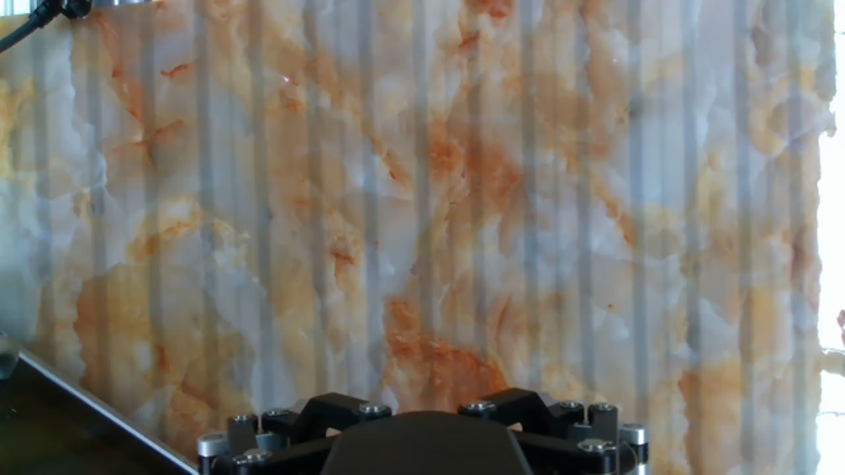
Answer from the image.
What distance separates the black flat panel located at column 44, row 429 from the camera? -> 0.425 m
